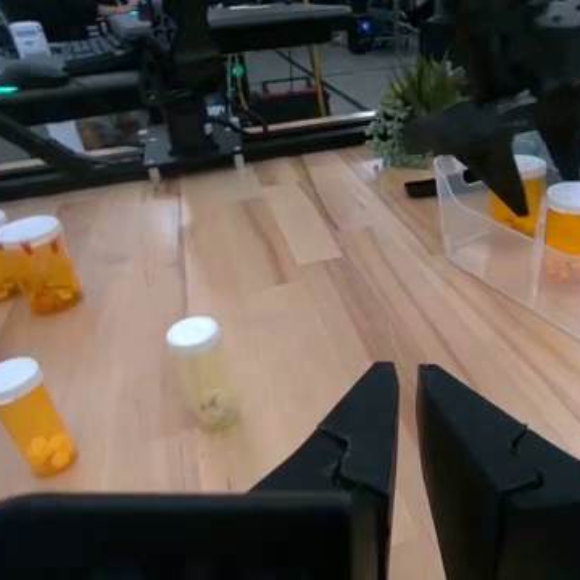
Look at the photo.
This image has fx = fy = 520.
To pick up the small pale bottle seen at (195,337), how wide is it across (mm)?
~24 millimeters.
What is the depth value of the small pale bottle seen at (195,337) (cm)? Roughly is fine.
~27 centimeters.
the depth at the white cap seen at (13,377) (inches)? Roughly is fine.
~10 inches.
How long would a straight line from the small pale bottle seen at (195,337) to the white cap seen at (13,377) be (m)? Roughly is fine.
~0.09 meters.
